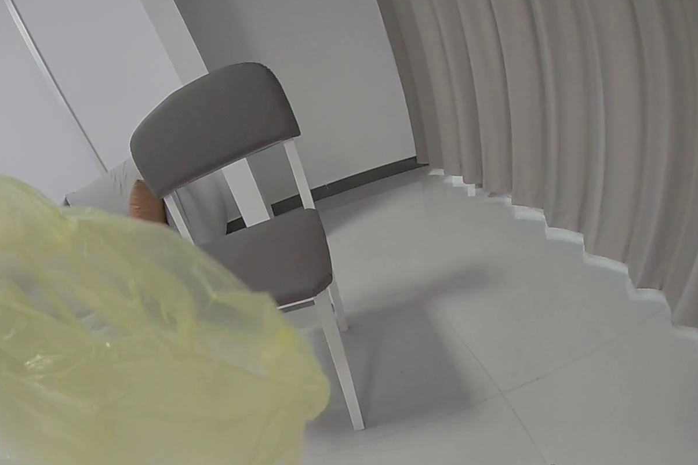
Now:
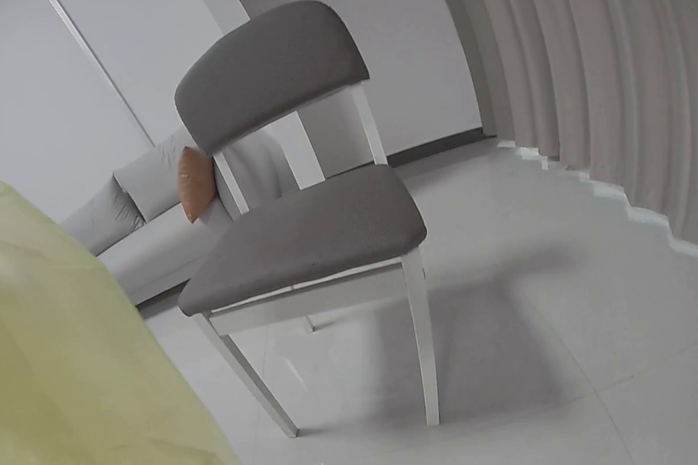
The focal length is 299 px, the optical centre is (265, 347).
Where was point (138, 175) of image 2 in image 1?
[91, 200]
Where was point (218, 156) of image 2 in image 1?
[167, 198]
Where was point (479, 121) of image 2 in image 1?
[413, 151]
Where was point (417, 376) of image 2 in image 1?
[346, 388]
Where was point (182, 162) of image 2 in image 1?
[133, 193]
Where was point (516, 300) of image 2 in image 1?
[434, 317]
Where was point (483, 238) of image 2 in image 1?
[409, 262]
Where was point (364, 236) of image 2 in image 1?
[284, 281]
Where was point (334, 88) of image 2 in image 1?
[269, 143]
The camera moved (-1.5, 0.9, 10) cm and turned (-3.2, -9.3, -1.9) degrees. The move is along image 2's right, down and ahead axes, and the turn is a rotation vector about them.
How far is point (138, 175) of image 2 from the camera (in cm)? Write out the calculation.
Match in image 1: (91, 200)
Lens distortion: too large to triangulate
Depth by eye ≈ 158.1 cm
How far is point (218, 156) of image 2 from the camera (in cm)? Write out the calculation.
Match in image 1: (167, 198)
Lens distortion: too large to triangulate
Depth by eye ≈ 63.0 cm
